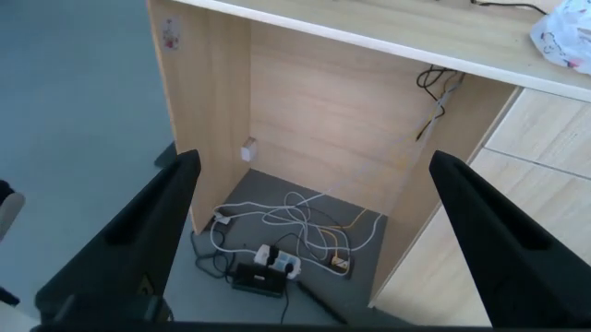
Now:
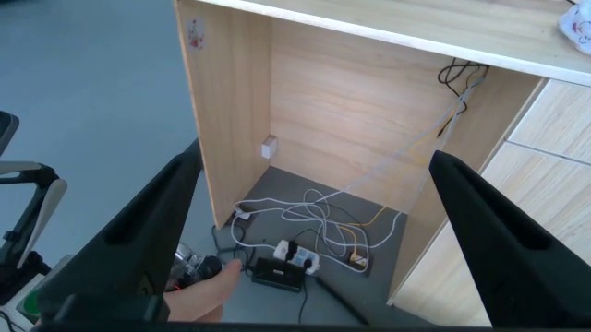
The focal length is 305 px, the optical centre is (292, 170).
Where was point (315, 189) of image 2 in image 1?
[296, 192]
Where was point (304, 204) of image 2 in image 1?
[285, 207]
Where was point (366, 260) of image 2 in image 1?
[347, 263]
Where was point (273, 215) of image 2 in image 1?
[254, 219]
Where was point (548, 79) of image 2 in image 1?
[523, 88]
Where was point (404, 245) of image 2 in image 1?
[384, 247]
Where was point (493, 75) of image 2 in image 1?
[469, 80]
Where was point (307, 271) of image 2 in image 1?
[289, 276]
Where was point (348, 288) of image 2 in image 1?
[330, 291]
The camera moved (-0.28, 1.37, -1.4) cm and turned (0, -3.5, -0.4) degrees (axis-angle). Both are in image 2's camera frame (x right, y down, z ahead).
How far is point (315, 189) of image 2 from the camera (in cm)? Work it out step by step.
In image 1: (296, 192)
Lens distortion: small
Without the rotation = (296, 192) rotated by (0, 3.5, 0.4) degrees = (315, 192)
Shift in y = 192 − 189 = 3 px, too small to triangulate
Depth ≈ 140.2 cm
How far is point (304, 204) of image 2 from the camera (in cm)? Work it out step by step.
In image 1: (285, 207)
Lens distortion: small
Without the rotation = (285, 207) rotated by (0, 3.5, 0.4) degrees = (303, 207)
Shift in y = 207 − 204 = 3 px, too small to triangulate
Depth ≈ 134.3 cm
